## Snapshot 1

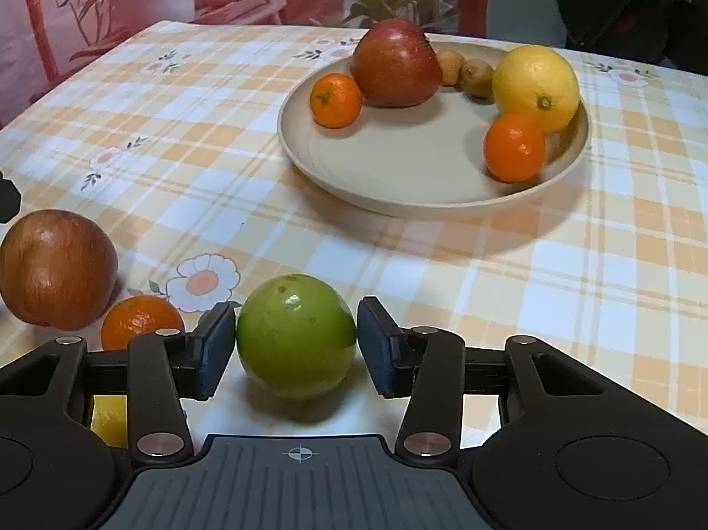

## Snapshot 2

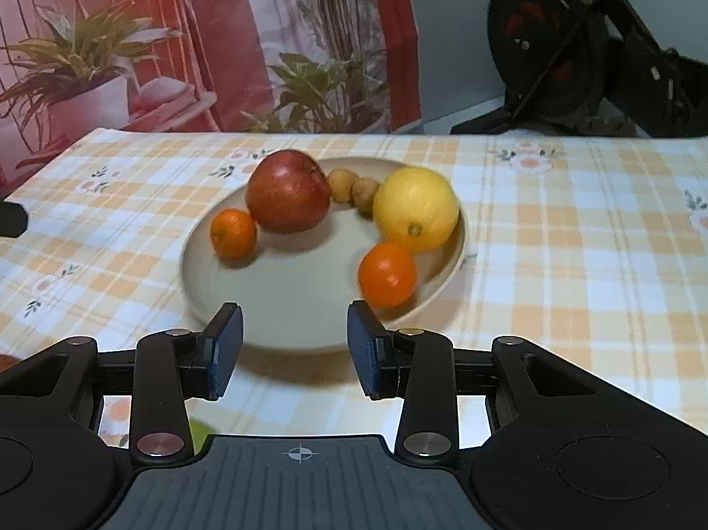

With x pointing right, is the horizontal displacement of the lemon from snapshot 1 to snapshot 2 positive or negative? negative
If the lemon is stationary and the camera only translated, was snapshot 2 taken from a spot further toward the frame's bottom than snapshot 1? no
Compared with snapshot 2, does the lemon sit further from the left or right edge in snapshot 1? left
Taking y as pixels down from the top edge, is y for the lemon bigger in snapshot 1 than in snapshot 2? no
